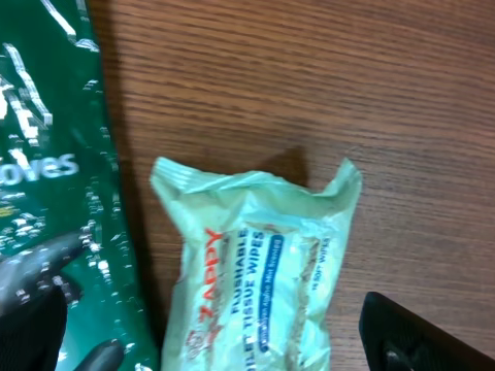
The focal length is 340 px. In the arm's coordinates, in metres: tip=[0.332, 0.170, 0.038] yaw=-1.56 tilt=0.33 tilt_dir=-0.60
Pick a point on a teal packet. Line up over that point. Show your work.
Teal packet: at (263, 228)
Going straight down, the gripper lands at: (199, 271)
Error right in the picture ≈ 0.022 m
Error up in the picture ≈ 0.016 m
Picture right, in the arm's axes = (cos(yaw), sin(yaw)) = (cos(-1.56), sin(-1.56)) = (0.011, -1.000)
Picture up, in the arm's axes = (-sin(yaw), cos(yaw)) = (1.000, 0.011)
Move = error right × picture right + error up × picture up = 0.022 × (0.011, -1.000) + 0.016 × (1.000, 0.011) = (0.016, -0.022) m
Goal = tip + move = (0.332, 0.170) + (0.016, -0.022) = (0.348, 0.148) m
Length of the move = √(0.016² + (-0.022)²) = 0.027 m
Lined up already (within 0.02 m)? 0.027 ≥ 0.02, so no
